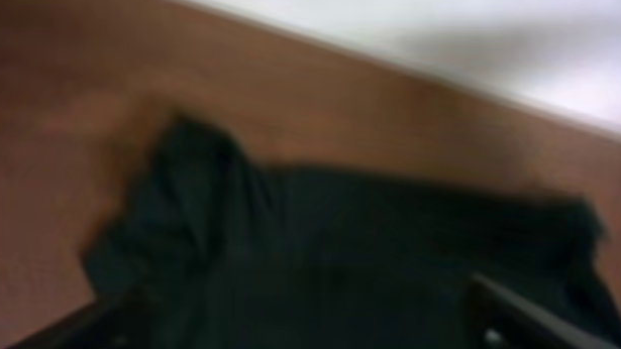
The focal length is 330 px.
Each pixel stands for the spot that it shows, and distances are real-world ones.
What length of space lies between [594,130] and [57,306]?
2.068ft

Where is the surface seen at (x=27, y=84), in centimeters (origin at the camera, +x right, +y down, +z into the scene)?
(-21.2, -6.8, 24.4)

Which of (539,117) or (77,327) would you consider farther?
(539,117)

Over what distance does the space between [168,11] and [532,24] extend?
331 mm

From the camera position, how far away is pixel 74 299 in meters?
0.215

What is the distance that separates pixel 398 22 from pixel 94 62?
266 millimetres

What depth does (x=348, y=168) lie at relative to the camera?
31.2 centimetres

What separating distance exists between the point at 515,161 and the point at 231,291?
0.351 metres

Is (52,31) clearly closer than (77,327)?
No

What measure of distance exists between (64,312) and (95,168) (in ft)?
0.326

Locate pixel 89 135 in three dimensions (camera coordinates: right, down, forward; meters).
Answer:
(-0.168, -0.030, 0.247)

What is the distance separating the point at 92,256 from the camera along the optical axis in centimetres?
22.6

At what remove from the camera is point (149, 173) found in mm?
253

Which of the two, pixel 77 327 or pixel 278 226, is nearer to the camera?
pixel 77 327

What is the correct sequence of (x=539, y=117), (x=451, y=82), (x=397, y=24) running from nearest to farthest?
(x=397, y=24) < (x=451, y=82) < (x=539, y=117)

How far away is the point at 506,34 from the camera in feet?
1.011

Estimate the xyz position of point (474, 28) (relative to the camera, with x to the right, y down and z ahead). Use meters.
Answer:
(0.153, -0.136, 0.305)

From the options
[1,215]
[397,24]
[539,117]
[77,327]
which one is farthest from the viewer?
[539,117]

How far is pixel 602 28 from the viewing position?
11.51 inches

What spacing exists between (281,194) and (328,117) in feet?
0.304

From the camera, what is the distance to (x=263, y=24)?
1.062ft

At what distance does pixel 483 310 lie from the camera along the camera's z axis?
0.083 metres

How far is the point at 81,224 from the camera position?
0.751 feet
